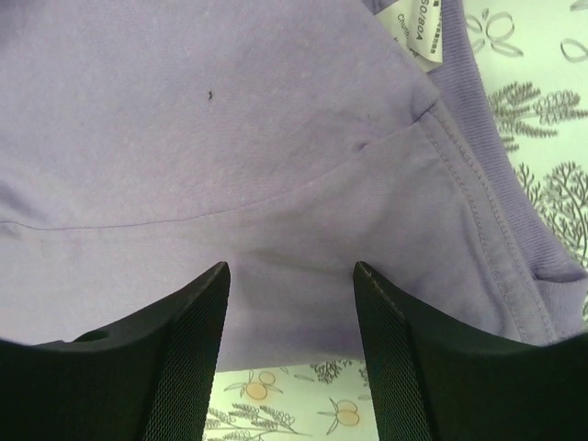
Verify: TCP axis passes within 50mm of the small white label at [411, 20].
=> No.
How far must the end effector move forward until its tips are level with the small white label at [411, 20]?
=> Roughly 5.0cm.
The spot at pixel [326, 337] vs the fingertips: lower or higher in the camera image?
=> Lower.
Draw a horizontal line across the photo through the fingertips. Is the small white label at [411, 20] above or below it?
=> Above.
